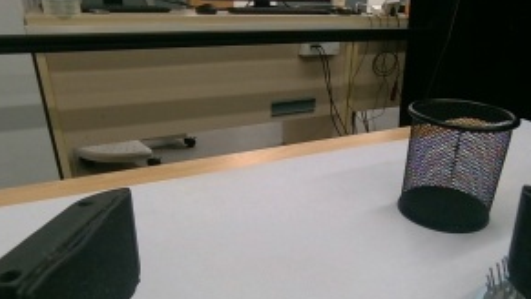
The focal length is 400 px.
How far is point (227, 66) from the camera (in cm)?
147.8
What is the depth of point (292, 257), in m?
0.31
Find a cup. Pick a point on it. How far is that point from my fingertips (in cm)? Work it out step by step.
Where the fingertips would meet: at (313, 204), depth ≈ 11.4 cm
Cup: at (460, 128), depth ≈ 30.6 cm
Forward = object depth − fingertip depth = 30.6 − 11.4 = 19.2 cm
Right of the fingertips ≈ 13.0 cm
Down from the fingertips ≈ -4.6 cm
Straight-line distance = √(forward² + right² + down²) = √(19.2² + 13.0² + (-4.6)²) = 23.6 cm
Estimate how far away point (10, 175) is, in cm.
126.5
